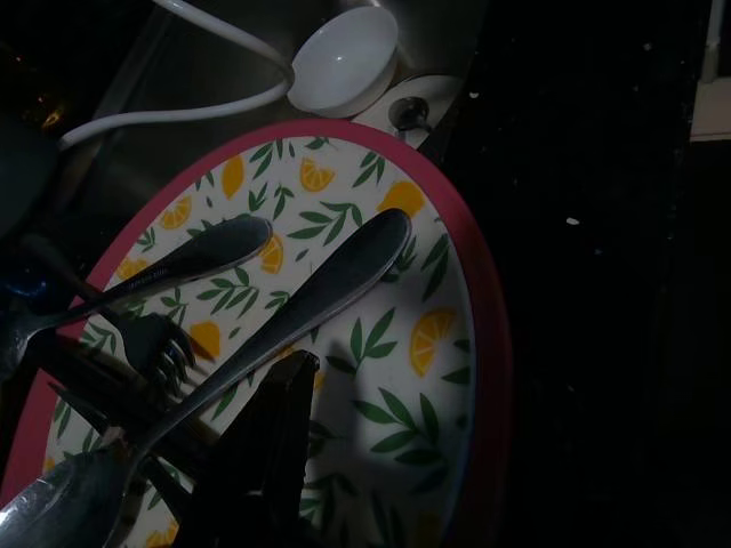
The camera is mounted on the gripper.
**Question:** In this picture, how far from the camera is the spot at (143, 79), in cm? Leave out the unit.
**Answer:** 43.6

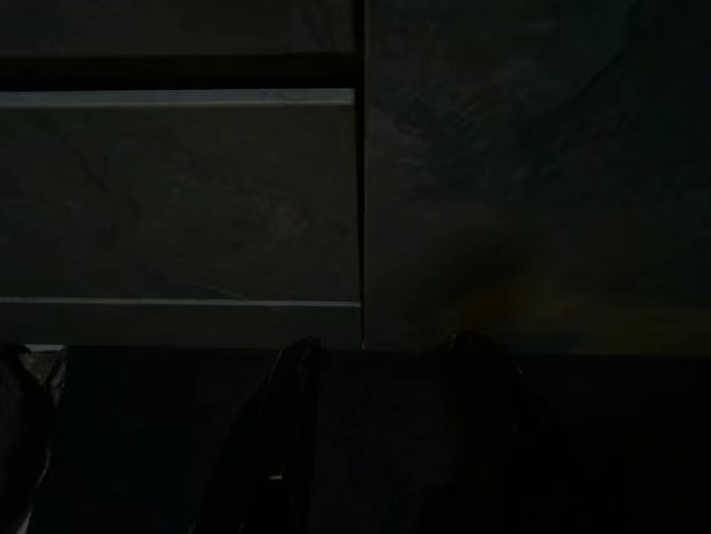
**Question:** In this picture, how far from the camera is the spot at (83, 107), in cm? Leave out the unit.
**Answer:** 16.0

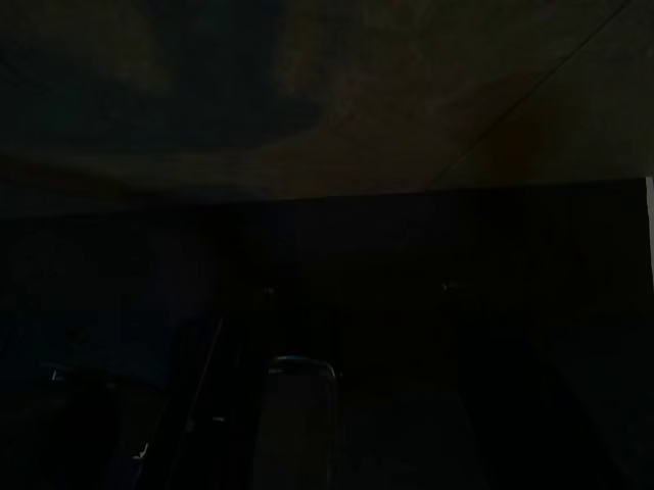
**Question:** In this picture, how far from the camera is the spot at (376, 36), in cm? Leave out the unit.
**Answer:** 19.5

